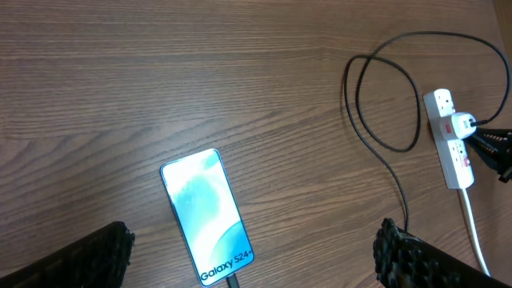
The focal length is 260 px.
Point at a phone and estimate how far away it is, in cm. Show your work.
Position in the image: (194, 176)
Opposite edges: (180, 226), (237, 207)
Size in pixels = √((237 - 180)² + (226 - 207)²) = 60 px
Real size ≈ 7.3 cm
Depth = focal length · real size / size in pixels = 260 · 7.3 / 60 = 31.6 cm
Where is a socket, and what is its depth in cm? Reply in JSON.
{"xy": [438, 100], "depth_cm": 52.3}
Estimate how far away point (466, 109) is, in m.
0.606
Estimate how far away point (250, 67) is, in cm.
38.8
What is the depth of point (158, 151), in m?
0.319
